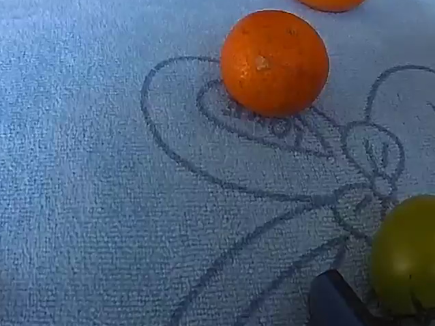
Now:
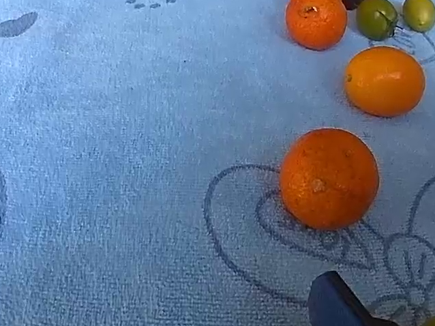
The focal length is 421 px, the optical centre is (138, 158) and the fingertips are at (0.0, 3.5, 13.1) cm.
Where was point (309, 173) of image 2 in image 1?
[251, 50]
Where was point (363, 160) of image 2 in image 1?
[310, 39]
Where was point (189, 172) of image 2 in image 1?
[123, 66]
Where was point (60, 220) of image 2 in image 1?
out of view
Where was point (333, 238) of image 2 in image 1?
[285, 126]
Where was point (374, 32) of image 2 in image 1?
out of view
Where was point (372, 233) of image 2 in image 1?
[327, 121]
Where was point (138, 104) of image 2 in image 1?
[69, 7]
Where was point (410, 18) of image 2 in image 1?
out of view
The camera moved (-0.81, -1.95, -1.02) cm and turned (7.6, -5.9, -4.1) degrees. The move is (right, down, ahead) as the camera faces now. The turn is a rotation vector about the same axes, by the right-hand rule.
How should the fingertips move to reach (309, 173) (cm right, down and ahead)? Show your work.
In image 1: (251, 50)
Lens distortion: too large to triangulate
Depth: about 13.9 cm
Right of the camera: about 6.0 cm
Down from the camera: about 0.5 cm
Offset = (right, down, depth) - fingertips = (6.0, 0.5, 13.9) - (0.0, 3.5, 13.1) = (6.0, -3.0, 0.8) cm
Is that point where the fingertips would close? no
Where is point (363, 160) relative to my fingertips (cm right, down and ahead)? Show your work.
In image 1: (310, 39)
Lens distortion: too large to triangulate
Depth: about 13.8 cm
Right of the camera: about 8.2 cm
Down from the camera: about 0.1 cm
Offset = (right, down, depth) - fingertips = (8.2, 0.1, 13.8) - (0.0, 3.5, 13.1) = (8.2, -3.4, 0.7) cm
Is that point where the fingertips would close? no
